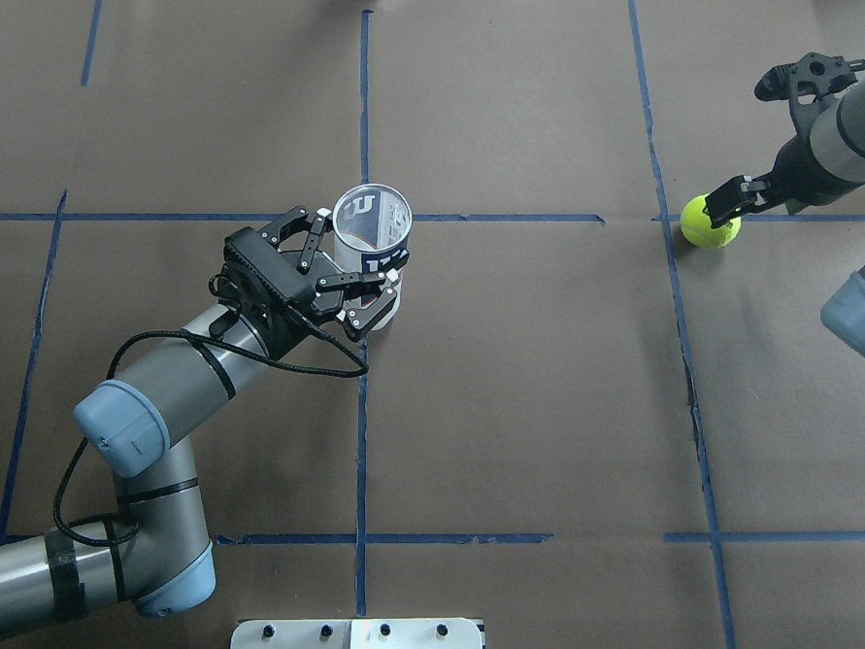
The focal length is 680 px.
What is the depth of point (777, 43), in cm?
100.0
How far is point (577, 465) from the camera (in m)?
0.789
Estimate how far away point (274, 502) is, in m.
0.768
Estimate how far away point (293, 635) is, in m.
0.707
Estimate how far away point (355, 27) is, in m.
1.009
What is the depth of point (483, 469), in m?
0.784
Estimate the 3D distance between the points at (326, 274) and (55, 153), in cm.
51.5
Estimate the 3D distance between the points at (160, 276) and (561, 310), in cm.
51.0
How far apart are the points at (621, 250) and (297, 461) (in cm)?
49.3
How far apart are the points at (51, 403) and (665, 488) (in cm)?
72.1
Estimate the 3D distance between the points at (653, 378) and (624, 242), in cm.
18.4
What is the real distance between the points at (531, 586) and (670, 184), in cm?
55.2
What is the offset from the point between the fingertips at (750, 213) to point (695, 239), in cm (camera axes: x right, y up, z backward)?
-2.9, -2.4, -7.5
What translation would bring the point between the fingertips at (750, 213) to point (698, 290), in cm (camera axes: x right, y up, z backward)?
-2.7, -8.8, -7.1
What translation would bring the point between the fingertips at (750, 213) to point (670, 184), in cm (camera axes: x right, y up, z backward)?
-3.8, 5.6, -13.0
